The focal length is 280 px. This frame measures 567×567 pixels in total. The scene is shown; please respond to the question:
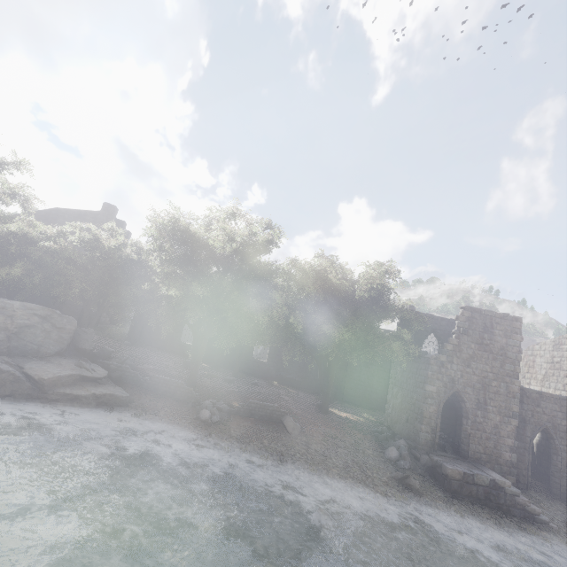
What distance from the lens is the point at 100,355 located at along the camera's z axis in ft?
57.7

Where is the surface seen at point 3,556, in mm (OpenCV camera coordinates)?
(-6614, 6447, 6688)

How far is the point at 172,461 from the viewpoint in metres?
11.5

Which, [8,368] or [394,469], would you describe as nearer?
[8,368]

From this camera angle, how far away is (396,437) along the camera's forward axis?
18.9 m

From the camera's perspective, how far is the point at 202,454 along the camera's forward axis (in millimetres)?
12352

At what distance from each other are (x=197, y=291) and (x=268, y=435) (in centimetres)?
877

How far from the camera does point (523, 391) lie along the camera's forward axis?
19609 mm

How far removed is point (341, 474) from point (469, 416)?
33.0 feet

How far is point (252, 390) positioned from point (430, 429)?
12254 millimetres

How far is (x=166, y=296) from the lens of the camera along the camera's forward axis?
19531 mm

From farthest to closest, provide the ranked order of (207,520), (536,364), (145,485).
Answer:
(536,364) → (145,485) → (207,520)

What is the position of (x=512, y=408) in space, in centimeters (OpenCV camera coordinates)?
(1472, 806, 1822)

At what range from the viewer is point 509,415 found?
59.7 feet

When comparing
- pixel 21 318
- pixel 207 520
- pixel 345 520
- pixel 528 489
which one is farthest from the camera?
pixel 528 489

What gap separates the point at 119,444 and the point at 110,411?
2.11 metres

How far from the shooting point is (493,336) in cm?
1922

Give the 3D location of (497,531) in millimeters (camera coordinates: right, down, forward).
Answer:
(9958, 11525, 13195)

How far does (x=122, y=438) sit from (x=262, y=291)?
453 inches

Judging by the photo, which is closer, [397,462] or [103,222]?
[397,462]

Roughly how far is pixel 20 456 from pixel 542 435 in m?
31.6

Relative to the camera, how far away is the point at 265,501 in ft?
35.1

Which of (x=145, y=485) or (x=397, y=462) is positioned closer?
(x=145, y=485)
